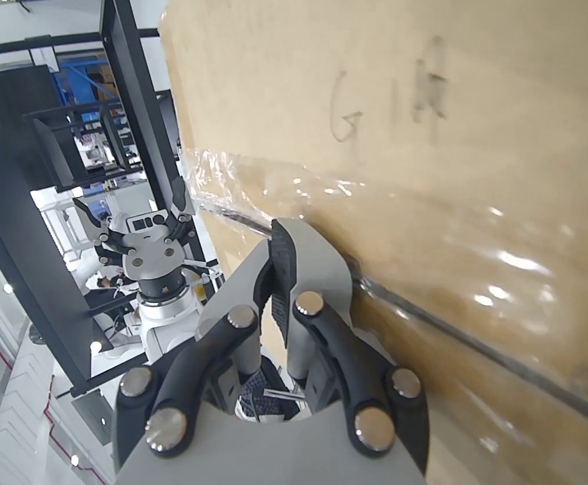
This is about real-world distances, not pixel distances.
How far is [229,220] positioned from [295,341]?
0.105m

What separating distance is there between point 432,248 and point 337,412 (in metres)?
0.042

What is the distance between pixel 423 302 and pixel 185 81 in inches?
6.40

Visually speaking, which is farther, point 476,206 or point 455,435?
point 455,435

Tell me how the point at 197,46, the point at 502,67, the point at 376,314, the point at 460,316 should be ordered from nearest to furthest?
the point at 502,67
the point at 460,316
the point at 376,314
the point at 197,46

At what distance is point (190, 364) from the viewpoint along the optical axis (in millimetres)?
70

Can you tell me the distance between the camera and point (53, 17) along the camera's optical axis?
8.344ft

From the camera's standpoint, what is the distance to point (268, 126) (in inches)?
4.02

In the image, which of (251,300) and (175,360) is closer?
(175,360)

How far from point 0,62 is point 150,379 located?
12.419ft

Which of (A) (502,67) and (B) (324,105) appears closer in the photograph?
(A) (502,67)

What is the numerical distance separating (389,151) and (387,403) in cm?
5.7

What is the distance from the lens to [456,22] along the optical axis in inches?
1.66

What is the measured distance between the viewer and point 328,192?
0.292 ft

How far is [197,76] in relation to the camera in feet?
0.444

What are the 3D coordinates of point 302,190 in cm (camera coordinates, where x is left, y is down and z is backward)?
(-0.2, -1.7, -10.0)

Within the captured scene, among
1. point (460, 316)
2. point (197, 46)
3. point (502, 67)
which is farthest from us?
point (197, 46)

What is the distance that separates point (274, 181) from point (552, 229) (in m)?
0.089

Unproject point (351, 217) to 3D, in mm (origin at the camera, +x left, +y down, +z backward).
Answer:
(-17, -7, -84)

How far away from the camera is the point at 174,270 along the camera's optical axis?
356mm

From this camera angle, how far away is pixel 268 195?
0.123m

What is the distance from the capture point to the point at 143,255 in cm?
33.5

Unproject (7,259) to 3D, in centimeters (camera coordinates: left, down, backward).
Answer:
(51.2, 3.4, -46.0)
